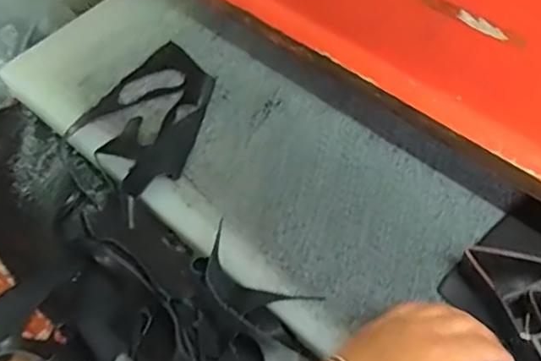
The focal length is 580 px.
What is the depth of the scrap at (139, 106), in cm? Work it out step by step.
Opposite edges: (215, 81), (121, 182)
True size ~ 14.6 cm
Size in pixels = sqrt((215 - 121)**2 + (182 - 81)**2) = 138 px
Depth = focal length * true size / size in pixels = 580 * 14.6 / 138 = 61.4 cm
